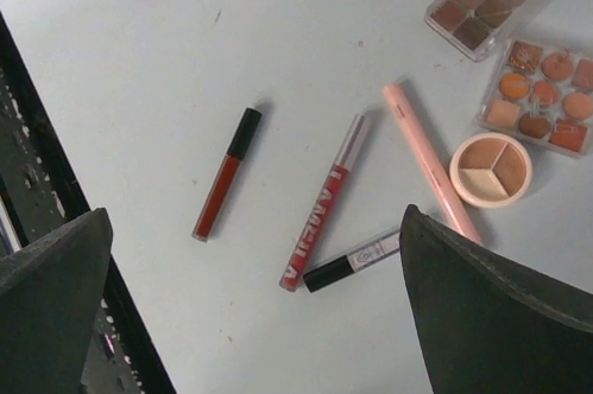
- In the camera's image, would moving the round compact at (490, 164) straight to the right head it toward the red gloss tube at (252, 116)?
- no
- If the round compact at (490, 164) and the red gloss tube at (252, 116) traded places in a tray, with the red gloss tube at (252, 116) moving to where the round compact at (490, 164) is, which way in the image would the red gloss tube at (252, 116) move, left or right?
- right
